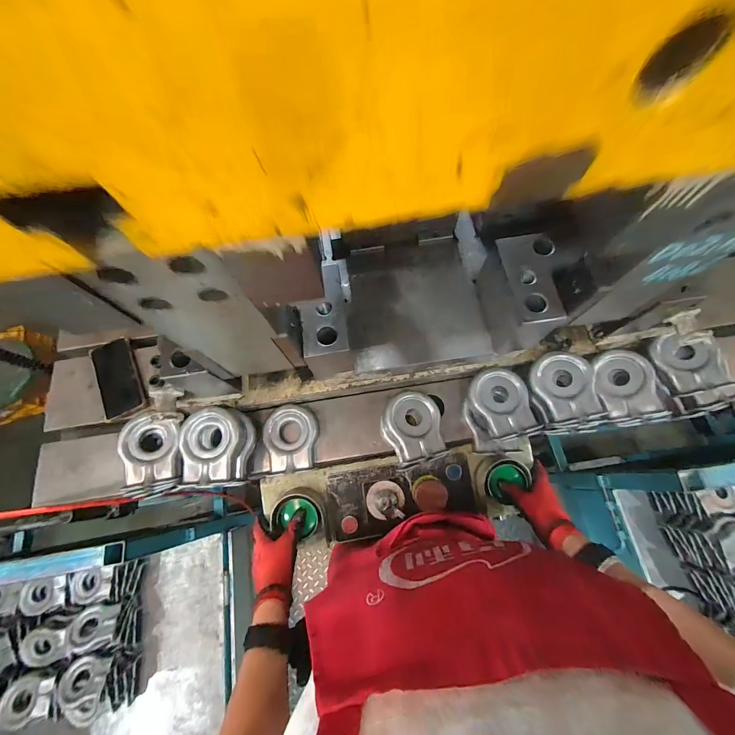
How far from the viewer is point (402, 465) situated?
1.769 ft

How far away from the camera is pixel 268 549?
0.500 metres

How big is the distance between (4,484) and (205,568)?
5.479ft

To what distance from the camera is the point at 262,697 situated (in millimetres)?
331

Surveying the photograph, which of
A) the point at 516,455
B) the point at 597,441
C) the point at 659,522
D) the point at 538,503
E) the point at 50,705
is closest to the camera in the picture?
the point at 538,503

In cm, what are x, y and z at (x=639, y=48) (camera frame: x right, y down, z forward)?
(8.0, -9.4, 9.5)

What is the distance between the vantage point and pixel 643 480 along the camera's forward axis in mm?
888

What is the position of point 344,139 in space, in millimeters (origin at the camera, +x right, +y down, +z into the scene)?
(-7, -76, 108)

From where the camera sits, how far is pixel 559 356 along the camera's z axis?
536 mm

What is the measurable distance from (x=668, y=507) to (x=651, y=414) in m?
0.519

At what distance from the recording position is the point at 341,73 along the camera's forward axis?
90mm

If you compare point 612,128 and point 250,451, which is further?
point 250,451

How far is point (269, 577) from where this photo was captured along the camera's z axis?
0.468m

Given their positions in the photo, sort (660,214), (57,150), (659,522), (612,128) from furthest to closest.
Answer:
(659,522), (660,214), (612,128), (57,150)

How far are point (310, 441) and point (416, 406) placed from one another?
199 mm

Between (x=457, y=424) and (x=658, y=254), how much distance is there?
377 millimetres

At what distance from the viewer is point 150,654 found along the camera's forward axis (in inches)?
31.90

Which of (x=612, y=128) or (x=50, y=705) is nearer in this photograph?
(x=612, y=128)

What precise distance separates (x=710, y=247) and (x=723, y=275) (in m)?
0.824

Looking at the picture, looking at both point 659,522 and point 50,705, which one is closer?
point 50,705

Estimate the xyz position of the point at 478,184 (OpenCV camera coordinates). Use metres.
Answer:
(0.045, -0.075, 0.132)

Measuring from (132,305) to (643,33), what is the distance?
1.036 feet

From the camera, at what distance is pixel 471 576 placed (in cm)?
24.9
